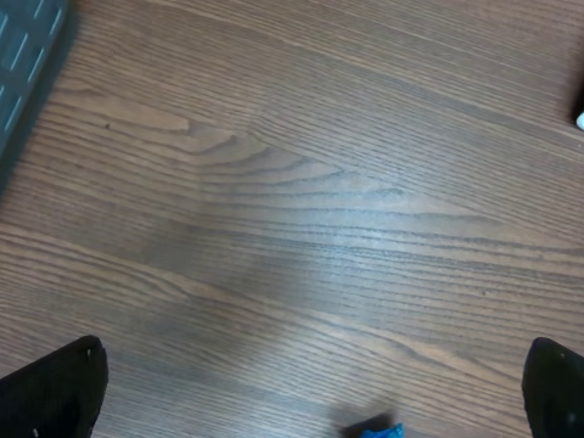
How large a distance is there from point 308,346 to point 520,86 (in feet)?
0.971

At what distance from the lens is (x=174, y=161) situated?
12.89 inches

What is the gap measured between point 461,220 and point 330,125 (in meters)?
0.141

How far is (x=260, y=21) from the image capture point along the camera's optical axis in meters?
0.336

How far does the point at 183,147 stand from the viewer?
12.92 inches

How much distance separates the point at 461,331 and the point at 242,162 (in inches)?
9.31

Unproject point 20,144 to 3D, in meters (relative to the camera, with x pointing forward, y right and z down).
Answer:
(0.320, -0.215, -0.059)

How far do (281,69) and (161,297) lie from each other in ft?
0.699

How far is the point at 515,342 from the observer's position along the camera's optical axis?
33.6 cm

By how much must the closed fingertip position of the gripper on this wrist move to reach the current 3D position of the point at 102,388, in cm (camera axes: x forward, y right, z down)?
(0.2, -4.9, 0.7)

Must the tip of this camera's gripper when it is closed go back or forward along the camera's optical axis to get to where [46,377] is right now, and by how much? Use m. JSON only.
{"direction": "back", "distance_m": 0.019}

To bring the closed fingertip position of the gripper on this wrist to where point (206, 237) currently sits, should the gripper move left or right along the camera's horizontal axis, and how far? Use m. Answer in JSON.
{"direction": "left", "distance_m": 0.073}

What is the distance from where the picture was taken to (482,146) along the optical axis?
1.120 ft

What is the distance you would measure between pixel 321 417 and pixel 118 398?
0.540ft

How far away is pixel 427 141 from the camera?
339mm

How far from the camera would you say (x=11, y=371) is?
0.315m

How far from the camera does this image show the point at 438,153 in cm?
33.9

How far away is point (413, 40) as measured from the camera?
1.122 feet

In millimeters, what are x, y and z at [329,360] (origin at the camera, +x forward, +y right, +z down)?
(328, 31, 118)

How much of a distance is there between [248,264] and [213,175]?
7.9cm

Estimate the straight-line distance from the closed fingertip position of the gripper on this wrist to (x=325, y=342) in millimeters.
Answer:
244

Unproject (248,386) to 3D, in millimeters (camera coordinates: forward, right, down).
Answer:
(324, -35, 137)
